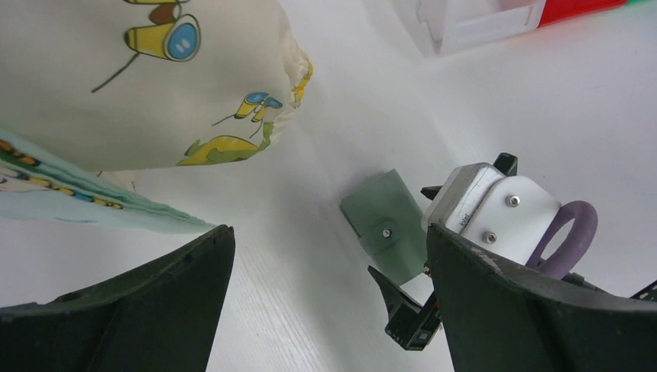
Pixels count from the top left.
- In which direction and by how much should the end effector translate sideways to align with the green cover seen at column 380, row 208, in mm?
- right by 49 millimetres
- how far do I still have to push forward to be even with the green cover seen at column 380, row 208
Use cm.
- 11.8 centimetres
